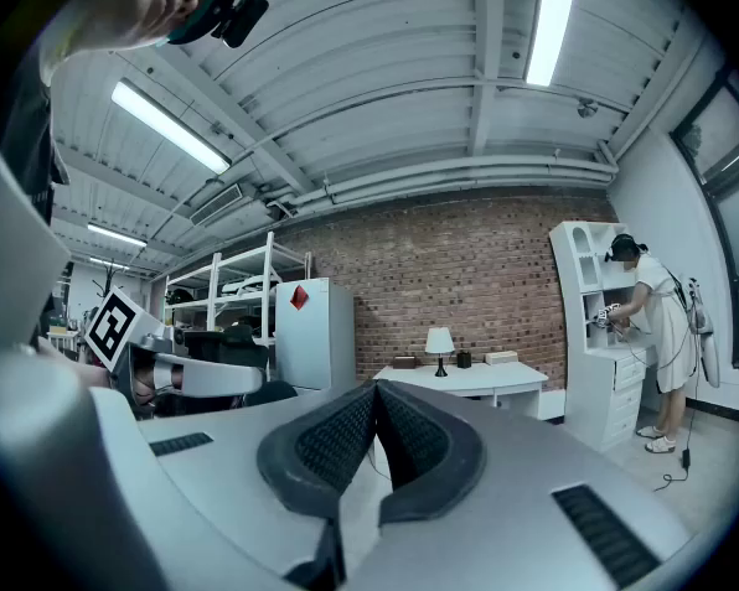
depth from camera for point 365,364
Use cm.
185.8 cm.

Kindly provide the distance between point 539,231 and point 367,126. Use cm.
203.9 cm.

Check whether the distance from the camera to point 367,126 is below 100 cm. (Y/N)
N.

